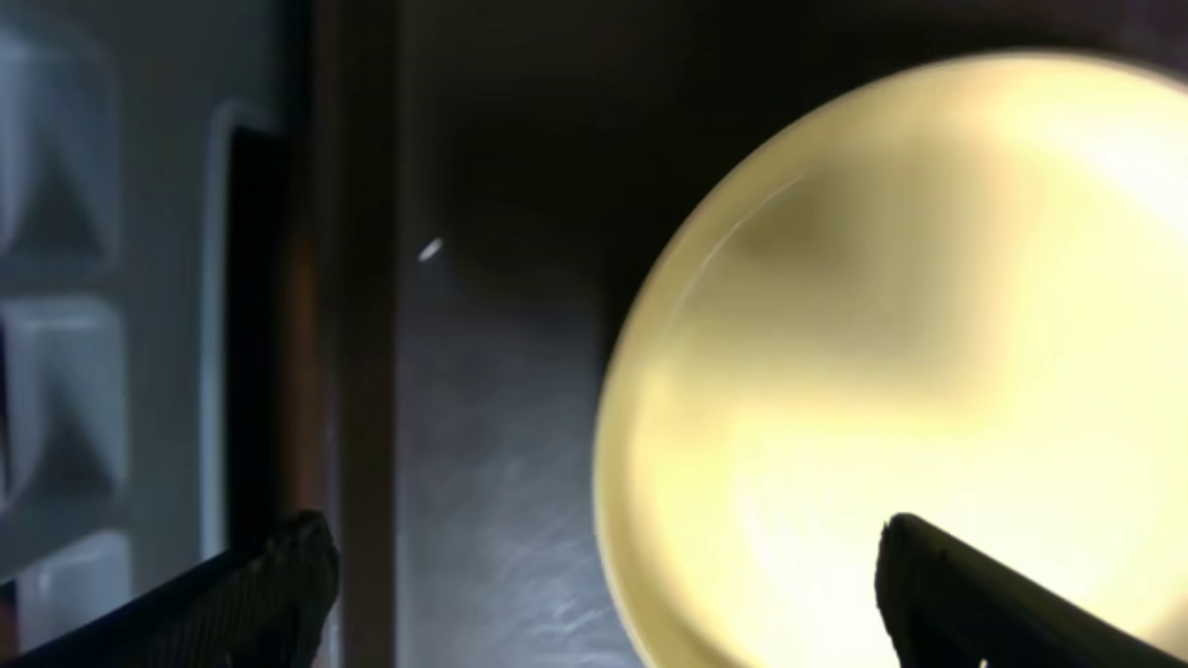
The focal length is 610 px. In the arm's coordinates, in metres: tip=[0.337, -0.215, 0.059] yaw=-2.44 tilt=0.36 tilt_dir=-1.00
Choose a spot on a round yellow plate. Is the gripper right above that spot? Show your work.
Round yellow plate: at (901, 351)
Where the gripper would land: (582, 436)
Offset right in the picture ≈ 0.083 m
Offset up in the picture ≈ 0.024 m
Picture right, in the arm's axes = (cos(yaw), sin(yaw)) = (cos(-2.44), sin(-2.44)) = (-0.764, -0.645)
Picture up, in the arm's axes = (-sin(yaw), cos(yaw)) = (0.645, -0.764)
Move = offset right · picture right + offset up · picture up = 0.083 · (-0.764, -0.645) + 0.024 · (0.645, -0.764) = (-0.048, -0.072) m
Goal = tip + move = (0.337, -0.215) + (-0.048, -0.072) = (0.289, -0.287) m
Length of the move = √((-0.048)² + (-0.072)²) = 0.087 m
Lined up (within 0.02 m)? 0.087 ≥ 0.02, so no
